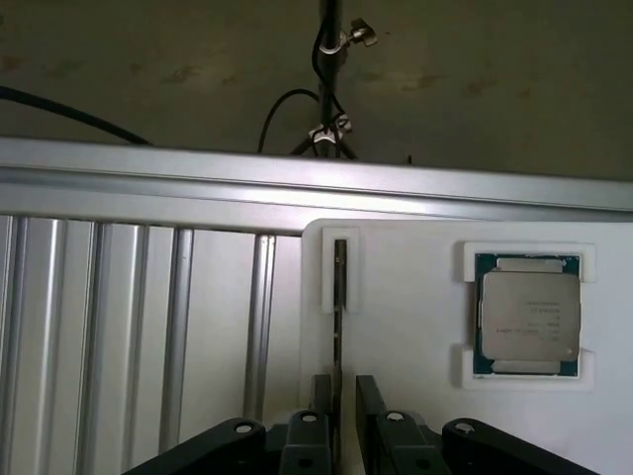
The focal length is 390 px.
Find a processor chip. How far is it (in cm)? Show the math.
Pixel: (528, 294)
Endpoints: (526, 373), (528, 257)
Apparent size = √((528 − 526)² + (373 − 257)²) = 116 px
Real size ≈ 5.1 cm
Depth = focal length × real size / apparent size = 390 × 5.1 / 116 = 17.1 cm
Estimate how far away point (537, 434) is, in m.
0.177
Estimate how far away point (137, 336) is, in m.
0.188
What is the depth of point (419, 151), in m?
1.052
